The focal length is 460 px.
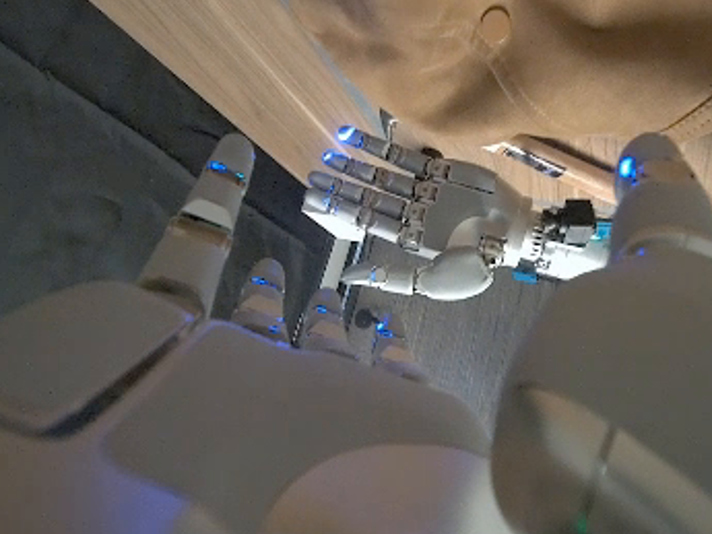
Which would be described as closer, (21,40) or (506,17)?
(506,17)

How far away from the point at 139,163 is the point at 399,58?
1.994 feet

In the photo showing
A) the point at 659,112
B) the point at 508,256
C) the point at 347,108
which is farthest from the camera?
the point at 347,108

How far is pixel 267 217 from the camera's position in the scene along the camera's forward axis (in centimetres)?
94.4

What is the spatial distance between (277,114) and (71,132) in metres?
0.26

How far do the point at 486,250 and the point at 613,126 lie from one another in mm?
203

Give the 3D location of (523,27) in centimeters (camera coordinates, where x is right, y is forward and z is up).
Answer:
(8.5, 21.4, 11.2)

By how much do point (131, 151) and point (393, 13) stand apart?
0.62 m

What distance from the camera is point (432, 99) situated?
25.1 centimetres

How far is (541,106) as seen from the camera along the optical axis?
224mm

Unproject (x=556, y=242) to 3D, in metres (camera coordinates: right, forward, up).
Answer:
(0.191, 0.408, 0.022)

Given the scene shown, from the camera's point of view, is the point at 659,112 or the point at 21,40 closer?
the point at 659,112

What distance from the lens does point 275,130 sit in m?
0.71

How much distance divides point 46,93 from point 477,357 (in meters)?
1.61

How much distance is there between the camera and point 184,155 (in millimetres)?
780

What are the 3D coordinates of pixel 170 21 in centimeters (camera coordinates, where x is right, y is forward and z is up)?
(-19.8, 53.0, 25.1)

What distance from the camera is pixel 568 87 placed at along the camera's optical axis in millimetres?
213

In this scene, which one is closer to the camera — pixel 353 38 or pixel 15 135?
pixel 353 38

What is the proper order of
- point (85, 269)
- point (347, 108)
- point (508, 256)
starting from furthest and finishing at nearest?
point (85, 269), point (347, 108), point (508, 256)

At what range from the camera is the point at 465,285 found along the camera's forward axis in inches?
16.47

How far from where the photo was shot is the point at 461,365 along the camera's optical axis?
1.89 m

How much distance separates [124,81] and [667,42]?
2.263ft

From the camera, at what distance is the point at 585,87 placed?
0.687 ft
